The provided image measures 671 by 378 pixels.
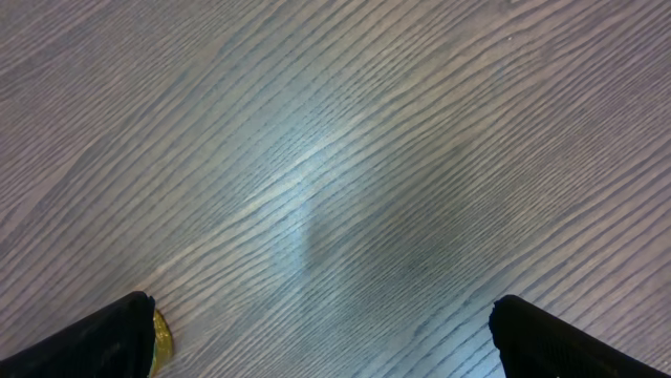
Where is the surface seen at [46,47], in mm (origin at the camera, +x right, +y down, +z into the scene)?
(-249, -122, 293)

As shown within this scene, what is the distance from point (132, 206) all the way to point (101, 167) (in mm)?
44

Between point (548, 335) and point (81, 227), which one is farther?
point (81, 227)

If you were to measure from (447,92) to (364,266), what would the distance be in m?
0.153

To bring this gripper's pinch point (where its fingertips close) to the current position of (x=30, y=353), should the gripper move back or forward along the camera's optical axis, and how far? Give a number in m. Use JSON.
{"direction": "back", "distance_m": 0.036}

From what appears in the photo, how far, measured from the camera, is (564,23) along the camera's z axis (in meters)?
0.267

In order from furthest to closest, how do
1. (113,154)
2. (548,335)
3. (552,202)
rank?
(113,154)
(552,202)
(548,335)

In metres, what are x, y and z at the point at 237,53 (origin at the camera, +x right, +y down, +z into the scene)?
(-0.079, -0.112, 0.282)

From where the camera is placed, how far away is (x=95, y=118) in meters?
0.289

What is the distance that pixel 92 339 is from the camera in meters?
0.068

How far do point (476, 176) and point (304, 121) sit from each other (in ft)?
0.474

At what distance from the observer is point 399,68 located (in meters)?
0.274

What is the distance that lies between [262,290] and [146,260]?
0.334 ft

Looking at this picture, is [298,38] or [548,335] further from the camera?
[298,38]

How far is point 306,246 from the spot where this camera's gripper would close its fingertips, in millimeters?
182

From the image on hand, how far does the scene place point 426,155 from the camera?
0.271 metres

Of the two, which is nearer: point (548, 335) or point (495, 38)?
point (548, 335)

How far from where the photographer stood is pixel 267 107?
0.280 meters

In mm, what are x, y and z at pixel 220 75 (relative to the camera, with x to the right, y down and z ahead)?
(-93, -94, 283)

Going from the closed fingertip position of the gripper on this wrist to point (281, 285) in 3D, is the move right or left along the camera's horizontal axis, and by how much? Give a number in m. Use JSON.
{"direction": "left", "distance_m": 0.041}

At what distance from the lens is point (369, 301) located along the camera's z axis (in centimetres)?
27.1

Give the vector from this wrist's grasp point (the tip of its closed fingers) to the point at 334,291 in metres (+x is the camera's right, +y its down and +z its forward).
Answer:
(0.002, 0.048, 0.178)

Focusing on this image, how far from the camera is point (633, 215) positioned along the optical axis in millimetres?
261

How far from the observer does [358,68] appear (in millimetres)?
276

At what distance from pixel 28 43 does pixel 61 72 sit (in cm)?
4.0

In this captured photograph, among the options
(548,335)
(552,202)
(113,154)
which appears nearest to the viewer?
(548,335)
